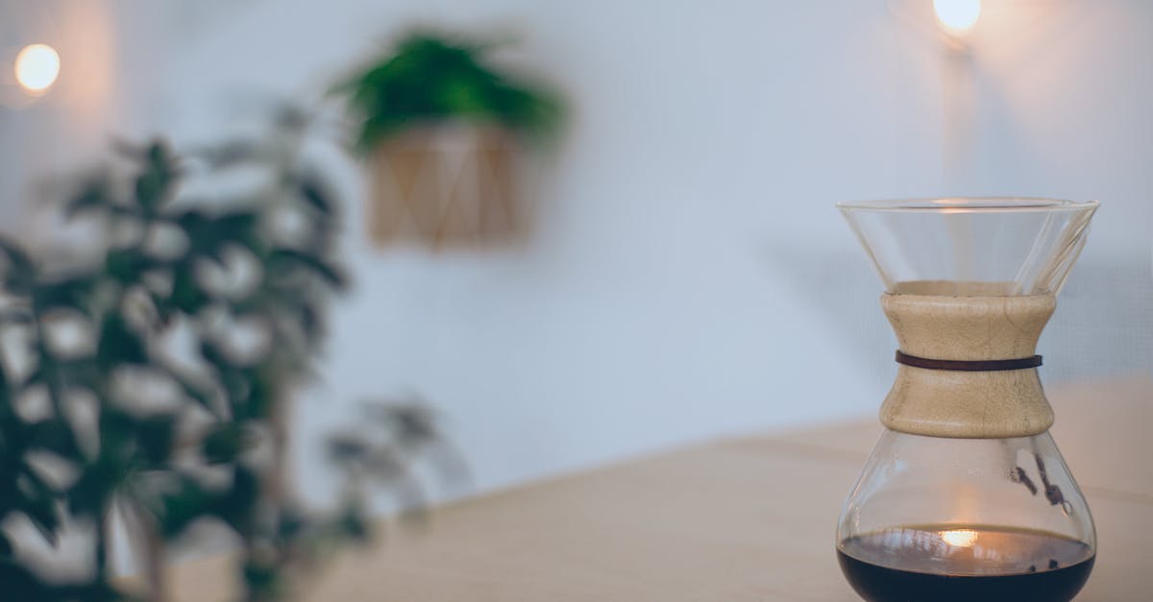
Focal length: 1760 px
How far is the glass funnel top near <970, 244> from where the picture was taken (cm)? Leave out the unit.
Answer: 83.5
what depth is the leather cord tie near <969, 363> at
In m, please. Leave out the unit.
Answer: 0.820
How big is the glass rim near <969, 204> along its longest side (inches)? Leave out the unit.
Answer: 5.2
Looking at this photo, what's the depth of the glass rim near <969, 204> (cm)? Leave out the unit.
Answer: 90.0
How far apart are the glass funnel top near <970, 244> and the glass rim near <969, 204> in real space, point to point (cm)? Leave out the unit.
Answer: 7.0
